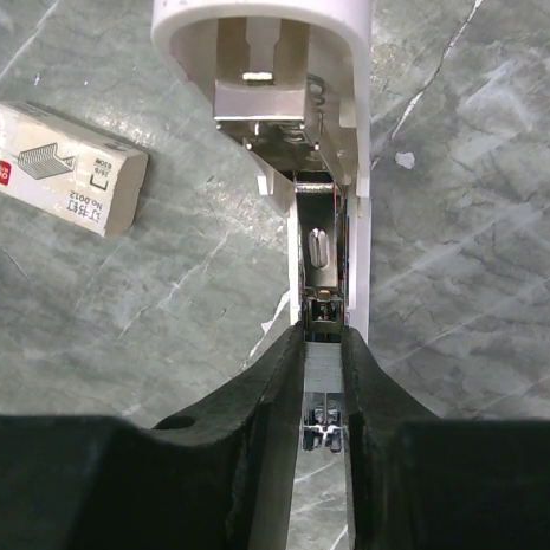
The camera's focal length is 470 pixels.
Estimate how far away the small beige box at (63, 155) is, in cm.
17.6
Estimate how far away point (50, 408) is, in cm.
21.8
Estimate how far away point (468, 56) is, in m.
0.153
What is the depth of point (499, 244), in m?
0.169
